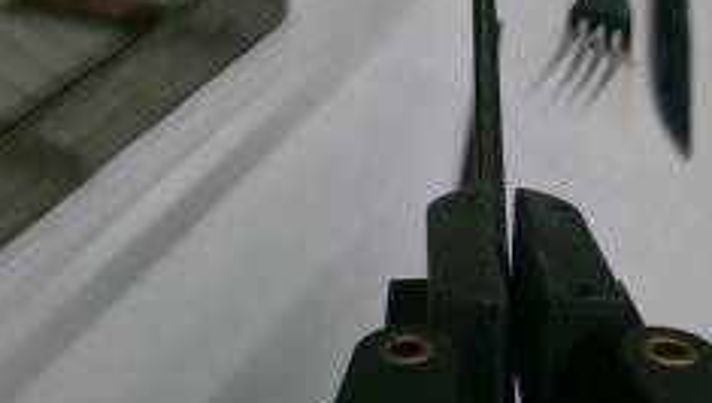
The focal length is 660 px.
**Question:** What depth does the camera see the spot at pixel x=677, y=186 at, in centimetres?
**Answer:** Somewhere near 19.3 centimetres.

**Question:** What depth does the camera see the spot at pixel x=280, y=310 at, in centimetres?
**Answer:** Somewhere near 16.9 centimetres.

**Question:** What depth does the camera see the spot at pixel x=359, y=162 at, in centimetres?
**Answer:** Somewhere near 19.4 centimetres.

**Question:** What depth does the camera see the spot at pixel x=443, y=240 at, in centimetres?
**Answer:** Somewhere near 9.1 centimetres.

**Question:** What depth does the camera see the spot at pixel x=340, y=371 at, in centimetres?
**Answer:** Somewhere near 16.0 centimetres.

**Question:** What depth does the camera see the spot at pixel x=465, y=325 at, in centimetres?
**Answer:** Somewhere near 7.8 centimetres.

